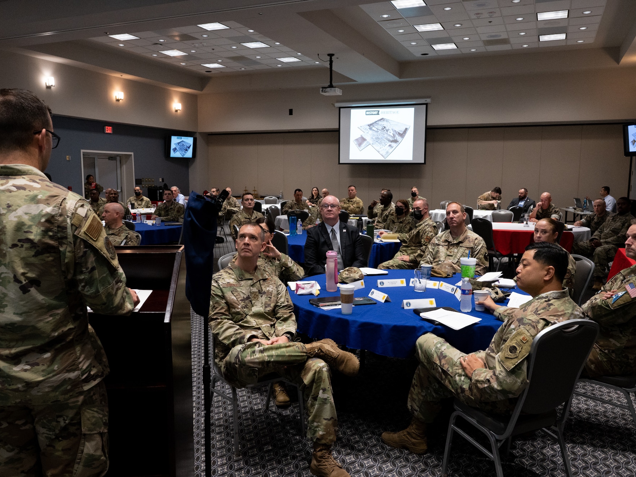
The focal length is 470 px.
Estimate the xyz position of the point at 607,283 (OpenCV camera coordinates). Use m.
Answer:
(2.04, 0.31, 3.25)

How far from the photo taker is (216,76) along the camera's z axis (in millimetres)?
14575

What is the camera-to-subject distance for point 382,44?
35.1 feet

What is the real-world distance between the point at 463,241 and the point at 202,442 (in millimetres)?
2829

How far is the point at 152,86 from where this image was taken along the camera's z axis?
13.8 metres

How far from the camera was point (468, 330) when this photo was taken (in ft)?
8.71

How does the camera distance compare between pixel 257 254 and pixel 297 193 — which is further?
pixel 297 193

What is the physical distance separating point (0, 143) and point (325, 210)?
3.46 meters

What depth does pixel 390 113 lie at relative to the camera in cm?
1331

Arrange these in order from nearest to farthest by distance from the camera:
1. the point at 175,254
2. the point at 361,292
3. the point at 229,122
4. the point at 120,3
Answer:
the point at 175,254 < the point at 361,292 < the point at 120,3 < the point at 229,122

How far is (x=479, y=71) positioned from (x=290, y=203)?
5975 millimetres

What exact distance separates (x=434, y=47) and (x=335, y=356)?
9.96 m

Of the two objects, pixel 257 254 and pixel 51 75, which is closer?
pixel 257 254

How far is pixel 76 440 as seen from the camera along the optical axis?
1616 millimetres

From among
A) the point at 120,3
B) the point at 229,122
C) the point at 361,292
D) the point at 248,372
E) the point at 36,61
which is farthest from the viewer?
the point at 229,122

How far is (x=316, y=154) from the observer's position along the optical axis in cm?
1508

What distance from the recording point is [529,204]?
11.3m

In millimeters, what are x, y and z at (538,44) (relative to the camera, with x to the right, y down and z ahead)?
(5008, -4422, 10555)

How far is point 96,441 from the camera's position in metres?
1.63

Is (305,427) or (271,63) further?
(271,63)

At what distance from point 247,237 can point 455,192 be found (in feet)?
38.1

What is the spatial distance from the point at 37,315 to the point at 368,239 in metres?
3.84

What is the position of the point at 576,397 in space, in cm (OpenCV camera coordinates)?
(196, 120, 350)
